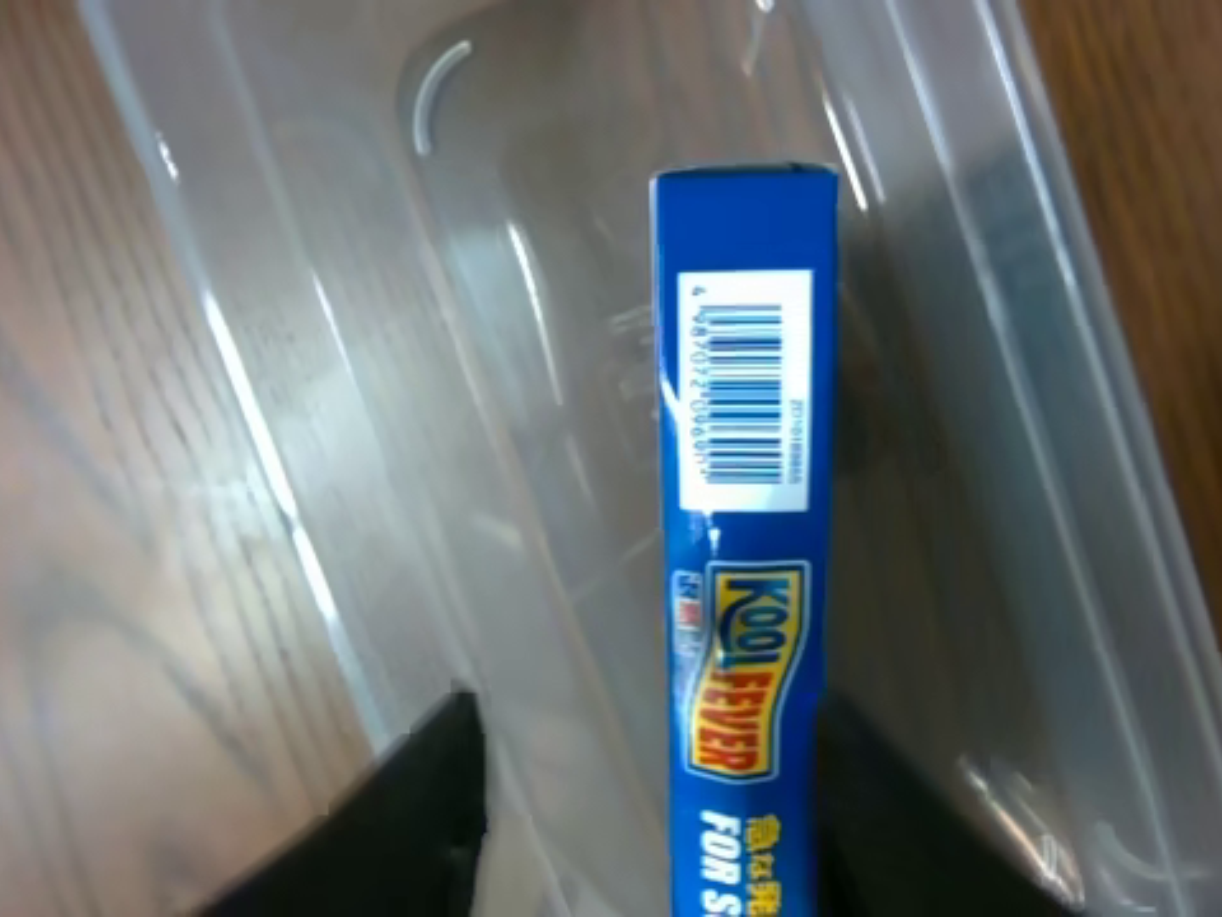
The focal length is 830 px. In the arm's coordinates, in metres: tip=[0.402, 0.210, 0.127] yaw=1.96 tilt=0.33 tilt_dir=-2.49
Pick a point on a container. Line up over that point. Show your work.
Container: at (403, 149)
Where the gripper would land: (693, 525)
Gap right in the picture ≈ -0.080 m
Gap up in the picture ≈ 0.103 m
Picture right, in the arm's axes = (cos(yaw), sin(yaw)) = (cos(1.96), sin(1.96)) = (-0.379, 0.925)
Picture up, in the arm's axes = (-sin(yaw), cos(yaw)) = (-0.925, -0.379)
Move = gap right × picture right + gap up × picture up = -0.080 × (-0.379, 0.925) + 0.103 × (-0.925, -0.379) = (-0.065, -0.113) m
Goal = tip + move = (0.402, 0.210) + (-0.065, -0.113) = (0.337, 0.097) m
Distance to move = √((-0.065)² + (-0.113)²) = 0.130 m
Lined up before moving (within 0.02 m)? 0.130 ≥ 0.02, so no
